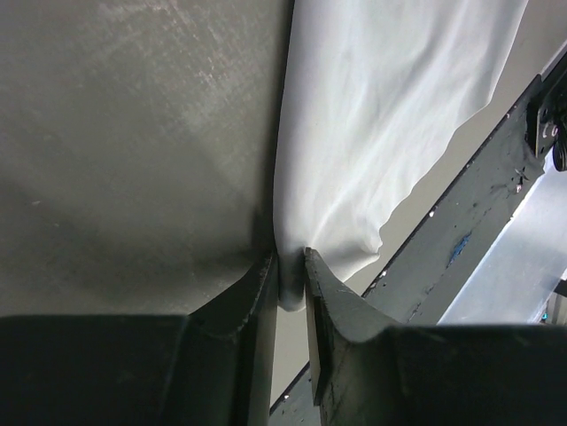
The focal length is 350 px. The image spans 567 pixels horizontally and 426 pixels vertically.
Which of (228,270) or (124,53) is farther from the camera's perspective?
(228,270)

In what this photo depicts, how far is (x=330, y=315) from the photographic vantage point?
3.11 inches

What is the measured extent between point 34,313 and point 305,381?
15.2 cm

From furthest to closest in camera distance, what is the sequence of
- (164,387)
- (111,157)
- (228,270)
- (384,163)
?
(384,163) > (228,270) > (111,157) > (164,387)

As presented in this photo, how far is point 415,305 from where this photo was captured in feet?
0.85

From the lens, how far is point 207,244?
12.8cm

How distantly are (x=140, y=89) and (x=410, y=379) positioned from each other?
97 mm

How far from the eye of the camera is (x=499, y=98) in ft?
0.78

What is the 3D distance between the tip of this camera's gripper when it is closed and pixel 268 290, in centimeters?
5.2

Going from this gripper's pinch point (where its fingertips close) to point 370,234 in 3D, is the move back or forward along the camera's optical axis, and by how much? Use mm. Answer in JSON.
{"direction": "forward", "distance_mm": 32}

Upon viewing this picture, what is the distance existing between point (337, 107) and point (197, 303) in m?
0.10

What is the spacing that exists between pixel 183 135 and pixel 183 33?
29 millimetres

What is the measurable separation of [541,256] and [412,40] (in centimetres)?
45.0

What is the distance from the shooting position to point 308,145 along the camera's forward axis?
13.2 cm

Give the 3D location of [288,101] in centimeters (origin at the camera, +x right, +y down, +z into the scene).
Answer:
(0.0, -4.0, 12.4)

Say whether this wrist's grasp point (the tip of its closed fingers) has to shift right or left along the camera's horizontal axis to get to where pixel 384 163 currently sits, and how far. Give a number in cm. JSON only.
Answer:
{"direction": "right", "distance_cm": 4.8}

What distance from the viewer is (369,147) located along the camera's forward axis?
0.16m

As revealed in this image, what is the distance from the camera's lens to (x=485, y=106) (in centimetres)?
21.3

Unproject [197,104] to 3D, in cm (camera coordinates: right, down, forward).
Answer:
(-2.8, -3.4, 10.7)

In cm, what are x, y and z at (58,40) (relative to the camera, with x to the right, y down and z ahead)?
(-5.4, -4.1, 8.1)

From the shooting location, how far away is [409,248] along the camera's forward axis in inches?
9.00

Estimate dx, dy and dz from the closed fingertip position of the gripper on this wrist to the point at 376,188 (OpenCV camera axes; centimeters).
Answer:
(4.4, -3.2, 2.6)

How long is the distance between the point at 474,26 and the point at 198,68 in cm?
15.6

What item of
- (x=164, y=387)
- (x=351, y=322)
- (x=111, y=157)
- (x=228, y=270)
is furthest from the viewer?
(x=228, y=270)

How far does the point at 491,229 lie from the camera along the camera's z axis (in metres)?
0.30

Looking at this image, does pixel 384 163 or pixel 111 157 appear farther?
pixel 384 163

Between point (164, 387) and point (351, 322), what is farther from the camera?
point (351, 322)
